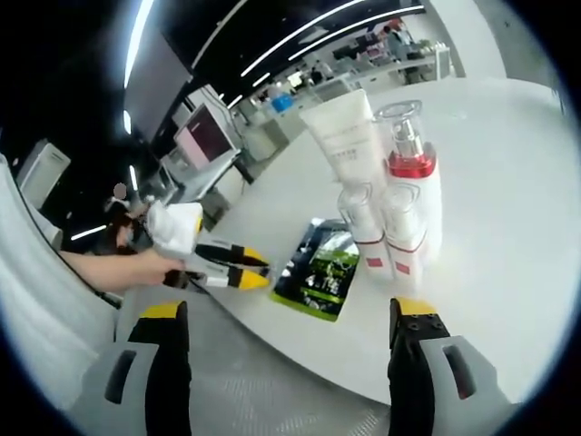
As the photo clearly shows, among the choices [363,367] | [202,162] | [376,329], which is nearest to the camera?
[363,367]

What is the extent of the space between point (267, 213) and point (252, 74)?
4939mm

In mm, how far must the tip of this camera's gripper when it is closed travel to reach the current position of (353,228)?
67

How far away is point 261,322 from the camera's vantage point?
248mm

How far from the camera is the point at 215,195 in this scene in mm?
1846

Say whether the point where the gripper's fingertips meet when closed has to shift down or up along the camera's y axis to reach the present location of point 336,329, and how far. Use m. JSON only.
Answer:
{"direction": "down", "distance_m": 0.068}

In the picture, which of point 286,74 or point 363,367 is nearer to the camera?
point 363,367

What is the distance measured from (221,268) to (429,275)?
277 millimetres

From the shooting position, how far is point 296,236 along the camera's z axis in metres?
0.349

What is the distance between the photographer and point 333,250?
0.270 metres

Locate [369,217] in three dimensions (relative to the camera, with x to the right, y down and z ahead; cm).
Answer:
(6.1, -0.1, 13.6)

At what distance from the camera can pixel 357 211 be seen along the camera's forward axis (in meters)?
0.136

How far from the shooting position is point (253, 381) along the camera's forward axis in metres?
0.176

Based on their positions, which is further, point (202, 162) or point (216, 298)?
point (202, 162)

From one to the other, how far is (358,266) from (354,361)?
4.74 inches

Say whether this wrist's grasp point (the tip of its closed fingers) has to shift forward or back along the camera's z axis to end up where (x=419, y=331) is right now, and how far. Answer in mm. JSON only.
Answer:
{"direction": "back", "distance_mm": 64}

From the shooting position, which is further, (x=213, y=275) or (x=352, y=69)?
(x=352, y=69)

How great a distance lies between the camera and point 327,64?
3201 millimetres

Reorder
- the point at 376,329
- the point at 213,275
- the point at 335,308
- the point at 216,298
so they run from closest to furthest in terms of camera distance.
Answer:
the point at 376,329, the point at 335,308, the point at 213,275, the point at 216,298

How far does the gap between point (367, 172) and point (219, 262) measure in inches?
10.50

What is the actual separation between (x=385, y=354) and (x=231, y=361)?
0.685 feet

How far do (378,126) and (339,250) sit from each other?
0.185 meters

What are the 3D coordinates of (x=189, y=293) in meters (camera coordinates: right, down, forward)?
(-0.220, 0.168, 0.367)

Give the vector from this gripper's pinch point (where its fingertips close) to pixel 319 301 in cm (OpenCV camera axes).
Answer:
(2.8, 4.8, 9.6)

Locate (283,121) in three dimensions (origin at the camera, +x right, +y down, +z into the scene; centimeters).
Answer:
(-6.4, -153.8, 277.2)

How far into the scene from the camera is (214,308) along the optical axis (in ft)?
1.072

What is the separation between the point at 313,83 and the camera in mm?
3613
